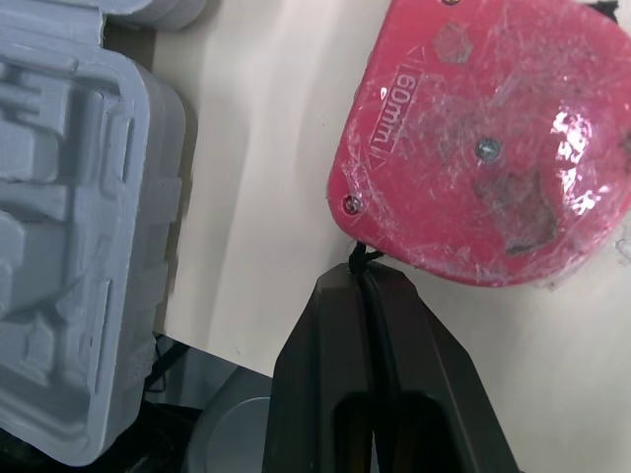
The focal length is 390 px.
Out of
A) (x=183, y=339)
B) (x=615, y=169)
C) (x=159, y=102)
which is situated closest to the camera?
(x=615, y=169)

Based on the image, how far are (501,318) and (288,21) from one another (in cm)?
9.2

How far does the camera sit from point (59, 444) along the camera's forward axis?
0.116 metres

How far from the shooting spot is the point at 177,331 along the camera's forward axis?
120 mm

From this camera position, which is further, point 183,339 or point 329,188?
point 183,339

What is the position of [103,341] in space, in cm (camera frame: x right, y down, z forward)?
(-5.8, 2.7, 10.3)

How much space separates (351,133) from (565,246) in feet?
0.153

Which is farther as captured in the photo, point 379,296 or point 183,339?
point 183,339

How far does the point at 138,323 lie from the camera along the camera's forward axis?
0.107 metres

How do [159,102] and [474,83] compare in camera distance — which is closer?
[474,83]

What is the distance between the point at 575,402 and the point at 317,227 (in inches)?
2.96

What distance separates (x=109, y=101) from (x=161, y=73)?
17 mm

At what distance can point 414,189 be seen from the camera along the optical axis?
7.8cm

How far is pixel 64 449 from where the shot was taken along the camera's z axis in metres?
0.115

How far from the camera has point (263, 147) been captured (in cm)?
10.5

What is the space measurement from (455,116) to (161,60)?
8.5 centimetres

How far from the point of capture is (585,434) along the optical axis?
3.60 inches

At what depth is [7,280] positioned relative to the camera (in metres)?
0.118

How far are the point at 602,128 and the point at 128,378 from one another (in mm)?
127

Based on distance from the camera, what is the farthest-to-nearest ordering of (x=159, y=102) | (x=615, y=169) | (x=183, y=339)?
(x=183, y=339) → (x=159, y=102) → (x=615, y=169)

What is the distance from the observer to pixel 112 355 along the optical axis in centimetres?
10.3

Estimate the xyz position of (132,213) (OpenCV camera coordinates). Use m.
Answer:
(-0.045, -0.006, 0.094)

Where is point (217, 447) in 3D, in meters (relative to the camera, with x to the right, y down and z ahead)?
(-0.054, 0.112, 0.206)
